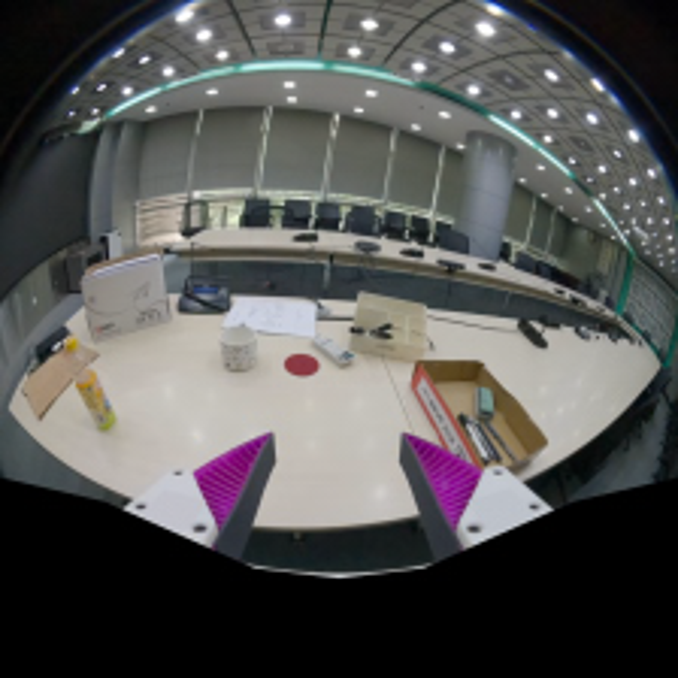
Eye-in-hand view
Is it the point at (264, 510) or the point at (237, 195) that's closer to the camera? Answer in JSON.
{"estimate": "point at (264, 510)"}
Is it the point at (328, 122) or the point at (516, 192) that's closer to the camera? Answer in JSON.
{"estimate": "point at (328, 122)"}
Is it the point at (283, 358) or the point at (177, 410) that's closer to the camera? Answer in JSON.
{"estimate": "point at (177, 410)"}
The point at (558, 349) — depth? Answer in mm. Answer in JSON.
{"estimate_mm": 990}
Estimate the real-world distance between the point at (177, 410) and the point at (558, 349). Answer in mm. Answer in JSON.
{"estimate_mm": 1553}
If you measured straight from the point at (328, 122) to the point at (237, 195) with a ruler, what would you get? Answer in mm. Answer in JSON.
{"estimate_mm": 2385}
